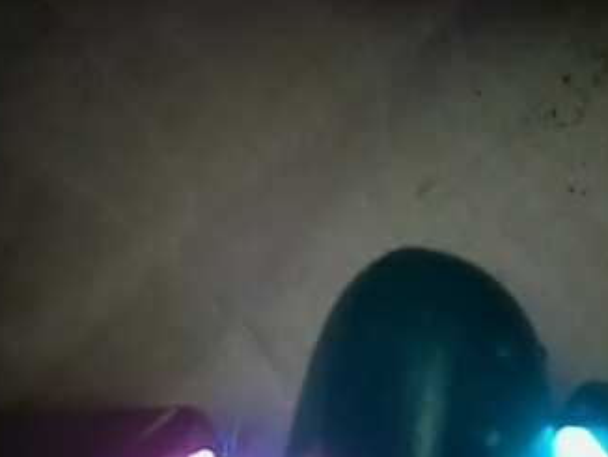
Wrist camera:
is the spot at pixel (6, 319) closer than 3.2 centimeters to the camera No
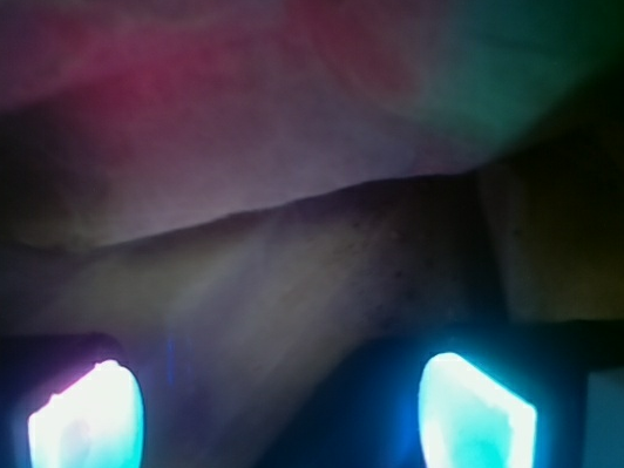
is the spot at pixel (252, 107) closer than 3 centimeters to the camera No
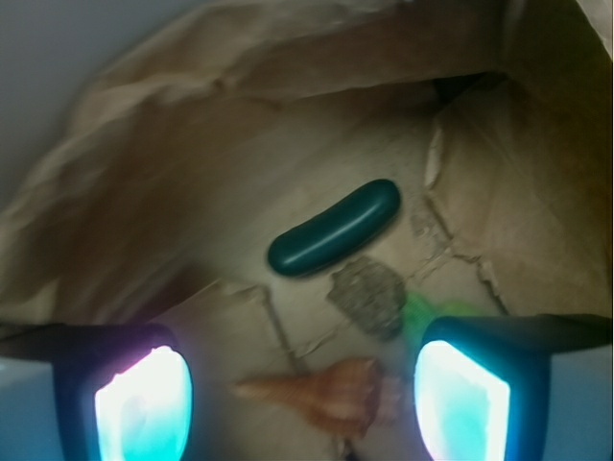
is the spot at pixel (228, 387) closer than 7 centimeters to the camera No
